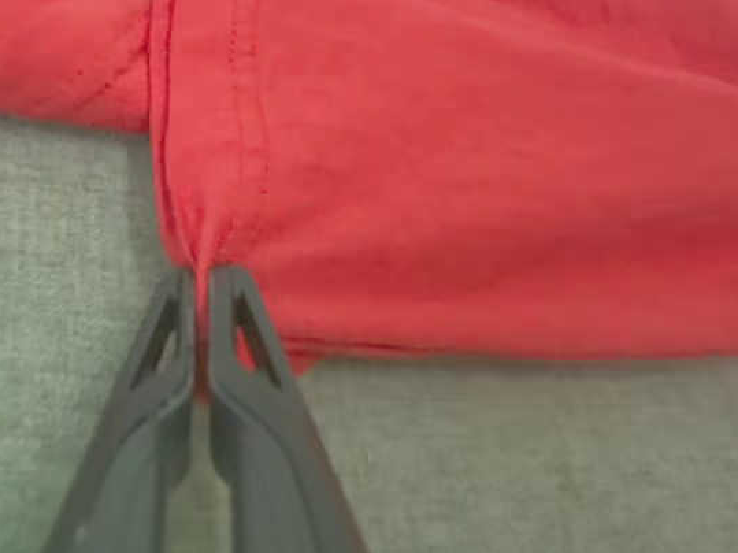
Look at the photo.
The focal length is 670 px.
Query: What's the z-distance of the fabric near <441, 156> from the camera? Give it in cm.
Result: Approximately 15.1 centimeters.
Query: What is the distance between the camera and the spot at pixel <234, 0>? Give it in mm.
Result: Approximately 144 millimeters.
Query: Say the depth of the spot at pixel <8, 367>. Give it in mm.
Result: Approximately 90 millimeters.
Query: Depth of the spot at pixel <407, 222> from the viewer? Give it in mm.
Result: Approximately 139 millimeters.
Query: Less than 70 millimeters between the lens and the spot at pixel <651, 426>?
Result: No.
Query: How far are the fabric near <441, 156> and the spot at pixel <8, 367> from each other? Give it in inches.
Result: Approximately 3.9 inches.
